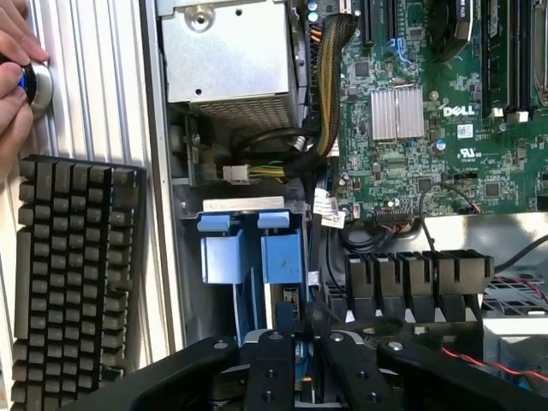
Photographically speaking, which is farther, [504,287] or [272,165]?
[504,287]

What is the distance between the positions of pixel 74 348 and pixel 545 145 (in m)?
0.489

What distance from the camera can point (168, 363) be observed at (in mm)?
91

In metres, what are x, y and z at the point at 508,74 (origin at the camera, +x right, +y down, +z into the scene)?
(0.188, -0.109, 0.268)

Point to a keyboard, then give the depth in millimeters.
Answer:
(77, 273), 335 millimeters

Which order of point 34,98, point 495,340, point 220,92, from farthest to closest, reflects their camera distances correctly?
1. point 34,98
2. point 495,340
3. point 220,92

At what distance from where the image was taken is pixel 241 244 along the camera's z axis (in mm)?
191

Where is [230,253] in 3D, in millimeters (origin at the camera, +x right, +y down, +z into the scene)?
(-24, 25, 186)

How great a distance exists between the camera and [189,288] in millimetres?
195

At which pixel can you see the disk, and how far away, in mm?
(224, 259), 187 mm

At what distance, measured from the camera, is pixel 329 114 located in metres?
0.233

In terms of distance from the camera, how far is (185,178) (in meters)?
0.196

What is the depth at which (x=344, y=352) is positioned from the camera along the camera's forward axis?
9.7 cm

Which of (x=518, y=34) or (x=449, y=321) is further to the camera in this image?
(x=518, y=34)

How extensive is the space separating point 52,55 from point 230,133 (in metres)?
0.251

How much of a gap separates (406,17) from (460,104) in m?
0.091

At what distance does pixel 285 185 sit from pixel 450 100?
6.60 inches

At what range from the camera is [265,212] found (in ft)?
0.608

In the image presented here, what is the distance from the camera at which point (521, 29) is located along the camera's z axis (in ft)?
0.904
